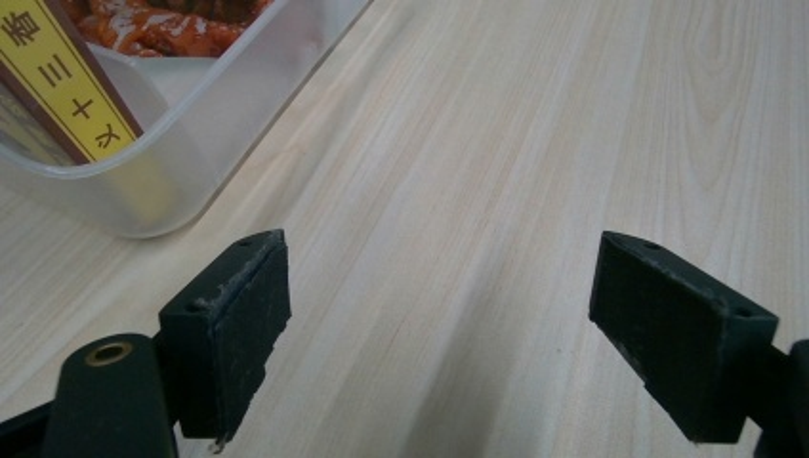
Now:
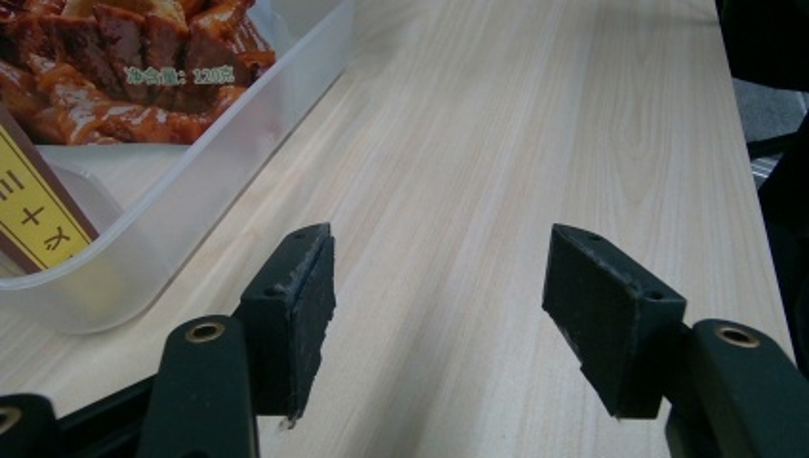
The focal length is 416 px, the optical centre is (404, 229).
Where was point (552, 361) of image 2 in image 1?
hidden
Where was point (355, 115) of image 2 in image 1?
[400, 28]
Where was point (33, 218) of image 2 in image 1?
[83, 111]
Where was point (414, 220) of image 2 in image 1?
[464, 136]
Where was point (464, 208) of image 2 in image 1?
[518, 125]
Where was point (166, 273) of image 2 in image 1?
[214, 182]
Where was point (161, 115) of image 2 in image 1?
[200, 25]
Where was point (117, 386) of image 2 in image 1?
[173, 289]
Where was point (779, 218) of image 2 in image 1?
out of view
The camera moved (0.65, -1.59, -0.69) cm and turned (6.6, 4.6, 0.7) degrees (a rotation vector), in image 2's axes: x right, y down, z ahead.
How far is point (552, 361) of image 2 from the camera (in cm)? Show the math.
Match in image 1: hidden, so can't triangulate
Depth by eye ~ 16.4 cm
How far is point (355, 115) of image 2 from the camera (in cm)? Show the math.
Match in image 1: (400, 28)
Lens distortion: small
With the camera's turn undone = (400, 28) rotated by (-6.6, -4.6, -0.7) degrees = (365, 84)
Parallax in y = 84 - 115 = -31 px
Pixels from centre = 84 - 229 = -145 px
Depth = (focal length * move down - pixels from centre * move ahead) / parallax = (416 * (-1.59) - (-145) * (-0.69)) / (-31) = (-661.44 - 100.05) / (-31) = -761.49 / (-31) = 24.6 cm
